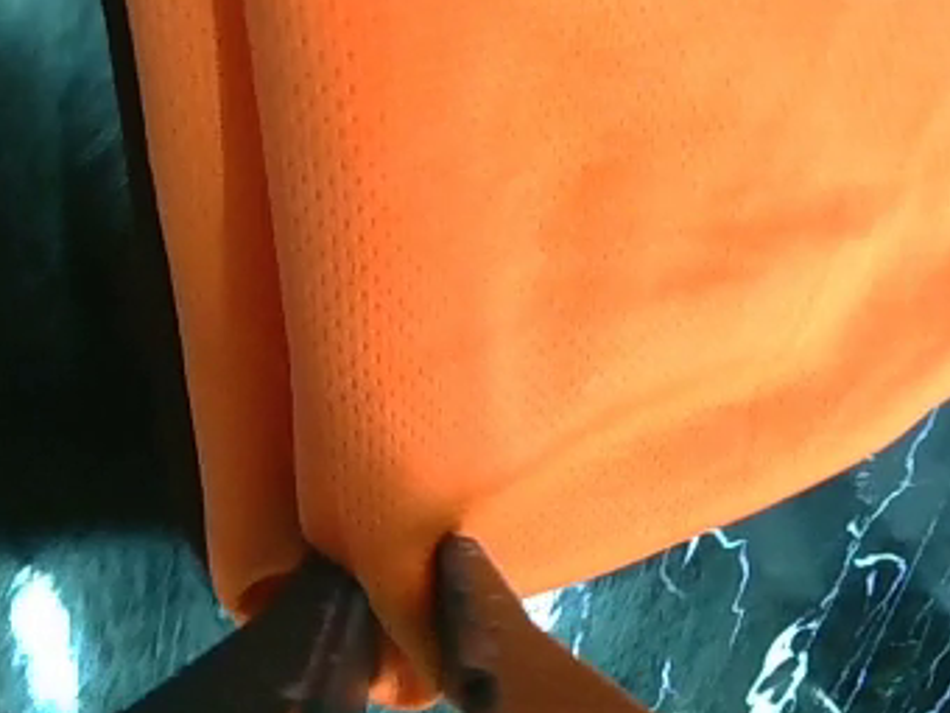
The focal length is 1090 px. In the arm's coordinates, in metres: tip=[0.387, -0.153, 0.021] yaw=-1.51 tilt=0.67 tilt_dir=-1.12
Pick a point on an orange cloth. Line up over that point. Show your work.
Orange cloth: pixel (638, 157)
Spot straight below the gripper: (366, 523)
Offset right in the image: about 0.034 m
Offset up in the image: about 0.051 m
Image right, in the arm's axes = (cos(yaw), sin(yaw)) = (cos(-1.51), sin(-1.51)) = (0.061, -0.998)
Image up, in the arm's axes = (-sin(yaw), cos(yaw)) = (0.998, 0.061)
Move = offset right * image right + offset up * image up = 0.034 * (0.061, -0.998) + 0.051 * (0.998, 0.061) = (0.053, -0.031) m
New position = tip + move = (0.387, -0.153) + (0.053, -0.031) = (0.440, -0.184) m
Length of the move = sqrt(0.053^2 + (-0.031)^2) = 0.061 m
Lined up before moving (within 0.02 m)? 0.061 >= 0.02, so no
